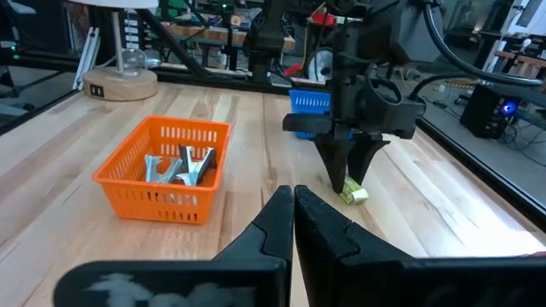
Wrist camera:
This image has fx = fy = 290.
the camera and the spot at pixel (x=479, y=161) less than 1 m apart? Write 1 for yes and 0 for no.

1

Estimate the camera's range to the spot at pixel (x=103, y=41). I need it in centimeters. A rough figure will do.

64 cm

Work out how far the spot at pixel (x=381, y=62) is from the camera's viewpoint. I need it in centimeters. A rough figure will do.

31 cm

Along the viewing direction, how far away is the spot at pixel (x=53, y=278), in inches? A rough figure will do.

9 in

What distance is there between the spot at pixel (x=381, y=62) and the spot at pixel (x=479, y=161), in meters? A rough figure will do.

0.32 m

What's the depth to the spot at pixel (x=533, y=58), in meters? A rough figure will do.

3.04 m

